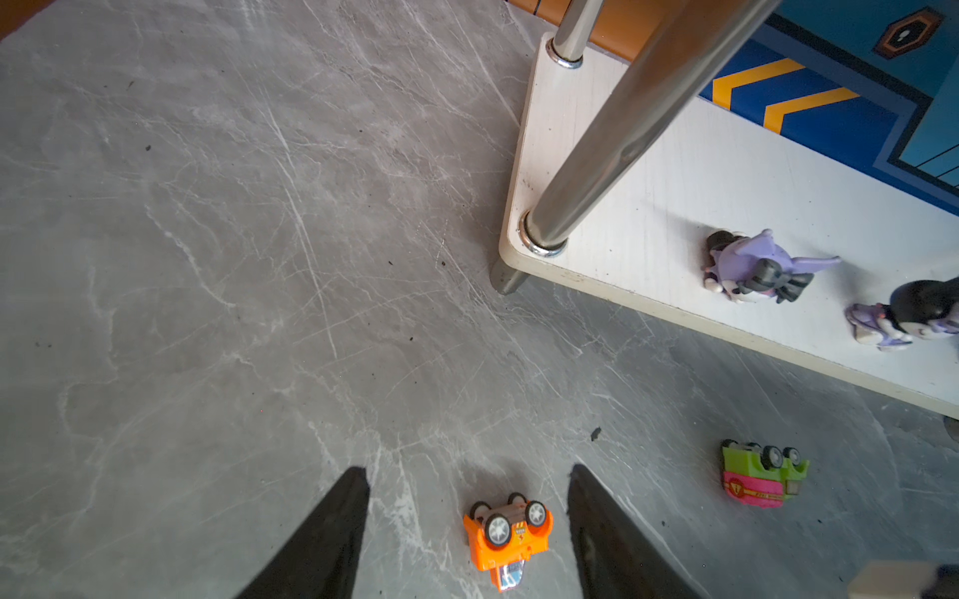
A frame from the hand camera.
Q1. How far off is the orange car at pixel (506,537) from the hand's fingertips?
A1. Approximately 100 millimetres.

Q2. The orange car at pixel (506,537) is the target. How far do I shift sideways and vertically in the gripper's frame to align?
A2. Right 21 millimetres, then down 90 millimetres.

